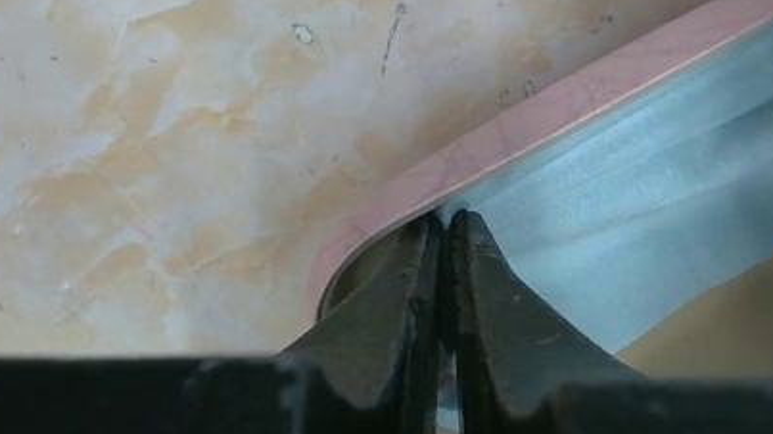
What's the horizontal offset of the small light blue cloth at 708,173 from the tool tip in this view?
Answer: About 6 centimetres right.
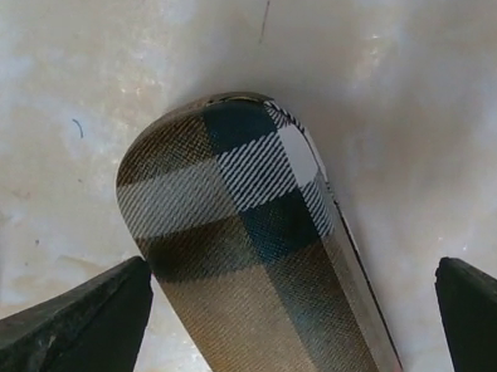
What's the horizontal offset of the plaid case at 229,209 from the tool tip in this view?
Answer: About 2 centimetres left.
